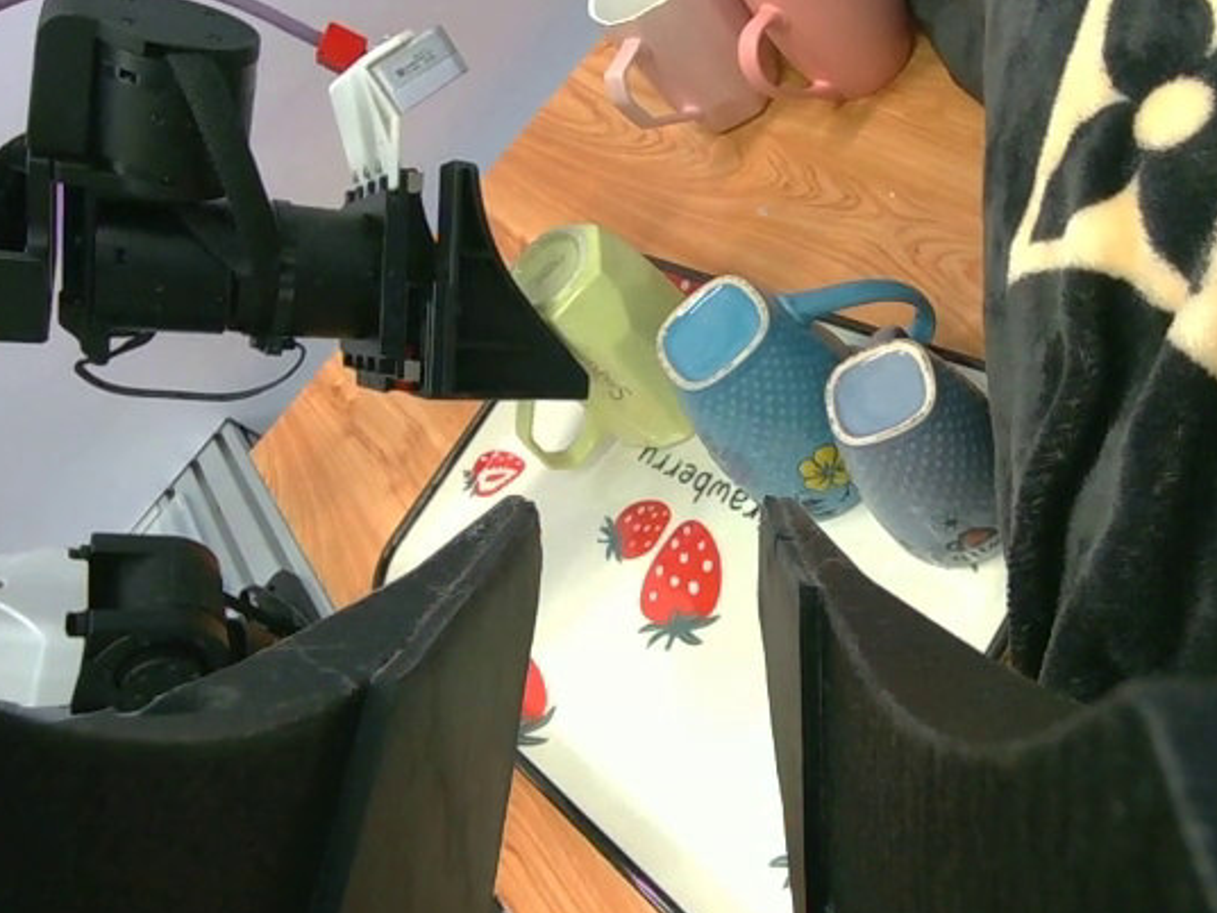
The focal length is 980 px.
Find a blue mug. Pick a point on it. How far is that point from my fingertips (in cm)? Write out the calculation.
Where the fingertips would meet: at (646, 520), depth ~ 14.9 cm
Blue mug: at (752, 357), depth ~ 38.4 cm
Ahead = object depth - fingertip depth = 38.4 - 14.9 = 23.5 cm
Right of the fingertips ~ 3.2 cm
Down from the fingertips ~ -3.3 cm
Distance = sqrt(ahead**2 + right**2 + down**2) = sqrt(23.5**2 + 3.2**2 + (-3.3)**2) = 23.9 cm
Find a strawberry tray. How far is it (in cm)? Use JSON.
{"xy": [643, 705], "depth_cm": 45.3}
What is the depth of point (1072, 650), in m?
0.23
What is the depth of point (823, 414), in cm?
40.5
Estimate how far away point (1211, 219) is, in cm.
22.0
